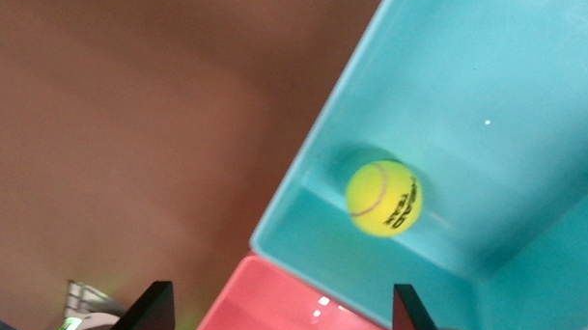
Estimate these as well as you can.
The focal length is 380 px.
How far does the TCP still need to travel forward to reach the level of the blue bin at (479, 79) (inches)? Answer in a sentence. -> Depth-wise, along the approach, the blue bin at (479, 79) lies in front of the fingers by 5.8 inches.
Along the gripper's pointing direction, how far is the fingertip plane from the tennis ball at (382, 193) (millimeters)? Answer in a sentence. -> Measured along the approach axis, the fingertips are short of the tennis ball at (382, 193) by 141 millimeters.
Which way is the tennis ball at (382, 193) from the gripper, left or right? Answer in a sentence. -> Compared with the jaws, the tennis ball at (382, 193) is off to the right.
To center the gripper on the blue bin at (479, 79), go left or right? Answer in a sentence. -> With respect to the fingers, the blue bin at (479, 79) is located on the right.
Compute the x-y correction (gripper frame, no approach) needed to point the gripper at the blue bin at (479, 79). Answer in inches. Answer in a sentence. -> To line the gripper up with the blue bin at (479, 79) in its own frame, it should move 5.8 inches to the right and 4.1 inches up.
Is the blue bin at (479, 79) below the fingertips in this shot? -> No.
